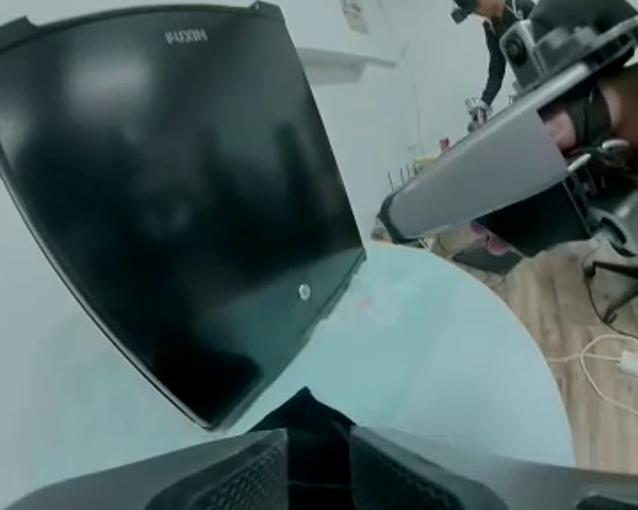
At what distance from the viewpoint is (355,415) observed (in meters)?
0.25

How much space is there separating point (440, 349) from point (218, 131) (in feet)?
1.15

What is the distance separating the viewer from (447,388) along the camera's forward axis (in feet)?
0.79

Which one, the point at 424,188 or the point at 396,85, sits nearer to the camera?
the point at 424,188

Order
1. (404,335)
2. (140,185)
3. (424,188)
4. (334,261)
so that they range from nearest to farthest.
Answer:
(424,188) < (140,185) < (404,335) < (334,261)

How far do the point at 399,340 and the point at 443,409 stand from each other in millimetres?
109

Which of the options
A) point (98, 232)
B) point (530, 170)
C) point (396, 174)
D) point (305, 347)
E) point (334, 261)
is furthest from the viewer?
point (396, 174)

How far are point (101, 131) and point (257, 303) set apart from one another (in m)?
0.23

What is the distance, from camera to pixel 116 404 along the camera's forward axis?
374 mm

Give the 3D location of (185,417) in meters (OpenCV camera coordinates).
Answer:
(-0.191, 0.223, 0.308)

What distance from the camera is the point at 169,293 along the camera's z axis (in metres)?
0.23

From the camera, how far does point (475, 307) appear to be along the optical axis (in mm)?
326

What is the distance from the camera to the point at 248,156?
29.9 cm

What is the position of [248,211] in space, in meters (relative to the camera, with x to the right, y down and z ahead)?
(-0.079, -0.050, 0.298)

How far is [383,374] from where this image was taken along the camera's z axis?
0.28 meters

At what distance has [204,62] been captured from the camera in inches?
9.86

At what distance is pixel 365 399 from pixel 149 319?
23.6cm

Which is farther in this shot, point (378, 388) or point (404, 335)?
point (404, 335)

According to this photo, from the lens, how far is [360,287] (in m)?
0.45

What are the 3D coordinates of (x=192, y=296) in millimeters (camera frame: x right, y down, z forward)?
(-125, 39, 245)

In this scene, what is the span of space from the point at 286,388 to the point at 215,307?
0.466 feet

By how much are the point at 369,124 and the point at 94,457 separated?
88.08 inches
